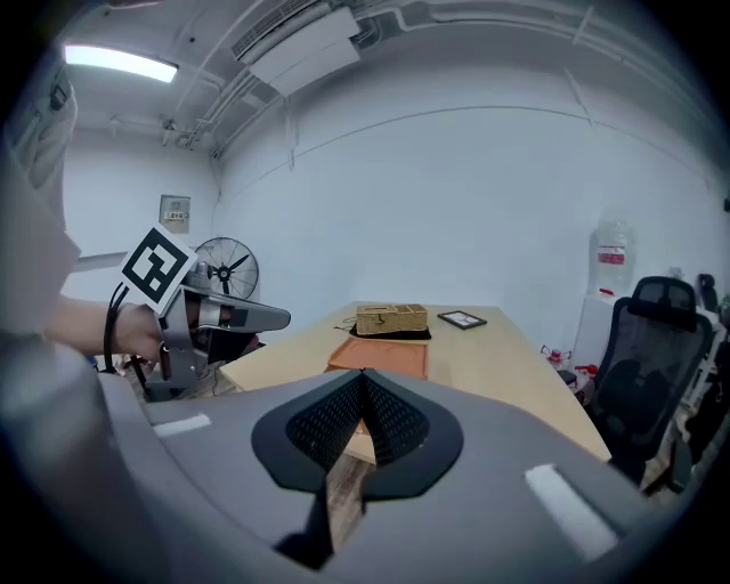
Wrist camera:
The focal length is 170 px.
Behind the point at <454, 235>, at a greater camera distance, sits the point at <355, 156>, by 7.1 inches.
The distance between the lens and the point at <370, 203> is 45.0 inches.
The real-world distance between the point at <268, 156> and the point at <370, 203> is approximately 58.7 inches.
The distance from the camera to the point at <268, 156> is 59.9 inches.
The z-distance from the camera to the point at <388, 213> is 43.3 inches.
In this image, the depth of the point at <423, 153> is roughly 36.7 inches.
